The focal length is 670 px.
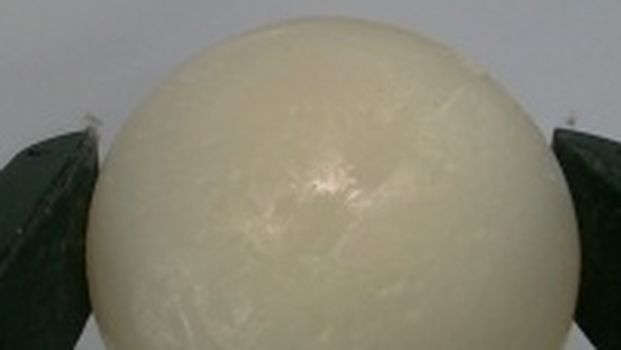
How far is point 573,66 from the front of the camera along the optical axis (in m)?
0.21

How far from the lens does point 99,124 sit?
18.3 cm

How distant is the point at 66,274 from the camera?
0.262ft

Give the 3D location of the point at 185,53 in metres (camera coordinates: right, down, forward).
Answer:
(-0.038, -0.037, 0.200)

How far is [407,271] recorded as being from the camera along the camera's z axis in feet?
0.24

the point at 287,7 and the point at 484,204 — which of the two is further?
the point at 287,7

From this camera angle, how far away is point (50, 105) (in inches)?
7.27

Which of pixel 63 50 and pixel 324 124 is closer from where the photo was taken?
pixel 324 124

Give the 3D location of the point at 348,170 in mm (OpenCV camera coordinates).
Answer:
(4, -1, 77)

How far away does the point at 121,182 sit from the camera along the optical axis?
8.2 centimetres

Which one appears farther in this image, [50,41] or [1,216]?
[50,41]

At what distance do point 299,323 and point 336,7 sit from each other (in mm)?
159

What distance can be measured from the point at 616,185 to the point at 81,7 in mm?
171

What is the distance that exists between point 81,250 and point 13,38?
0.449 ft

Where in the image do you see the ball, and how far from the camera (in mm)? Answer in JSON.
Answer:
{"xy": [333, 256], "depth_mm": 74}

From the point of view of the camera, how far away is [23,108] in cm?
18.3

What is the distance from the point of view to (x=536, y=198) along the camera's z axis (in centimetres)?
8.3
